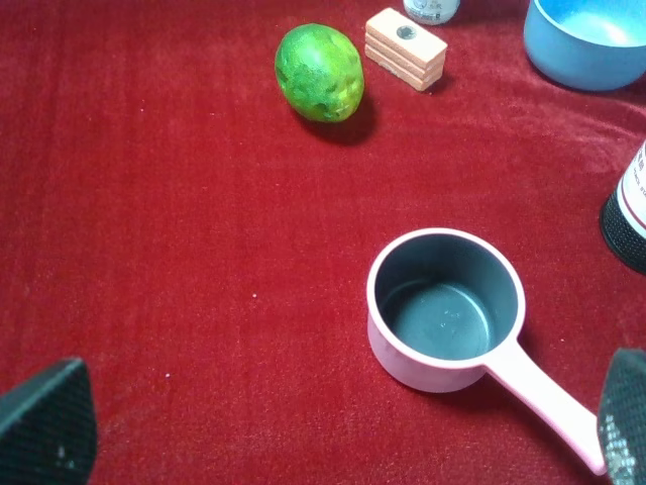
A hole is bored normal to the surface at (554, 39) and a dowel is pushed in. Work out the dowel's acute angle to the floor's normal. 87 degrees.
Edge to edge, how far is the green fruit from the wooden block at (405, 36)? 4.6 centimeters.
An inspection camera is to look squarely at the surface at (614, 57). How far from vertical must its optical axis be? 86 degrees.
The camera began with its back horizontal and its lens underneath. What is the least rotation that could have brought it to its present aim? 33 degrees.
